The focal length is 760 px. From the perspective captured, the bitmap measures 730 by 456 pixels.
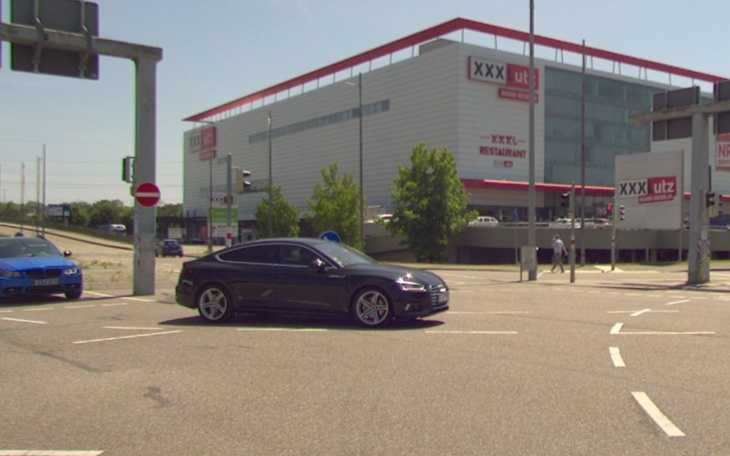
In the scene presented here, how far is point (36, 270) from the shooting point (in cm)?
1825

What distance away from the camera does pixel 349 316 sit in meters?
11.9

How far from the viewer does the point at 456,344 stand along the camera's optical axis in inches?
395

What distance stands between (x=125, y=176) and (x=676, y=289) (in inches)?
625

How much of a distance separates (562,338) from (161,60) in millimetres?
12772

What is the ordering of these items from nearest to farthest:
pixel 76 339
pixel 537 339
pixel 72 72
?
pixel 537 339 → pixel 76 339 → pixel 72 72

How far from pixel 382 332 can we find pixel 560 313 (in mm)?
4753

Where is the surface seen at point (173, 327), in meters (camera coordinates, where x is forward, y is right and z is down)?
(12.89, -3.00, 1.56)

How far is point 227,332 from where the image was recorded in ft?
39.5

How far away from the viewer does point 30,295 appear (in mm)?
18122

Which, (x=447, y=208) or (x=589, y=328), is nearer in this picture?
(x=589, y=328)

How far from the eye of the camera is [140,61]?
1918cm

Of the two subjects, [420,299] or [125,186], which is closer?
[420,299]

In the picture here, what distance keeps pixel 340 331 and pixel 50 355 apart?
389 cm

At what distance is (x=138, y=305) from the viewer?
57.2 ft

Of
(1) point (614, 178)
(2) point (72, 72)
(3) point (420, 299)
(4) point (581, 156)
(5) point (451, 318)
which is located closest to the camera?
(3) point (420, 299)

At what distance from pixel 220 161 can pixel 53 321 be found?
7.38 m

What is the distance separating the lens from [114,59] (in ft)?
63.0

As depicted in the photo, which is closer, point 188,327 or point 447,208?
point 188,327

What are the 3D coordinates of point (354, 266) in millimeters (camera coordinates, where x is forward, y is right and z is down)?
(12733, -131, 612)

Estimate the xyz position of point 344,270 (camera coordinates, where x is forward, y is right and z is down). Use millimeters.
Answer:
(12404, -287, 657)

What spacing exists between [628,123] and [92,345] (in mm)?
21811

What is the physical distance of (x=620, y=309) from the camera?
15.3m
